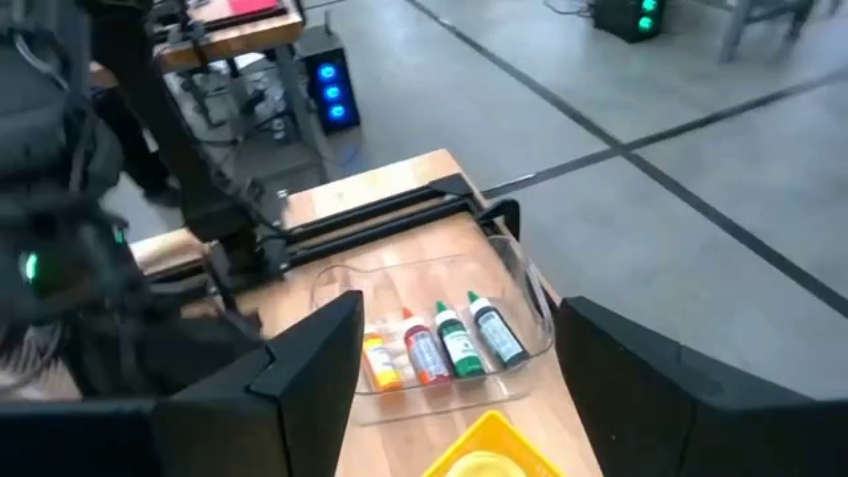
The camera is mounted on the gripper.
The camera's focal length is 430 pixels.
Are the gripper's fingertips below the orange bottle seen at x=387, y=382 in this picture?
no
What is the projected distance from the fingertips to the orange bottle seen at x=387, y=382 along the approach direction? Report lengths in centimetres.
30.0 cm
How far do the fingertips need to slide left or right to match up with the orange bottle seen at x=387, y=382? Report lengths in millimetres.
50 mm to the left
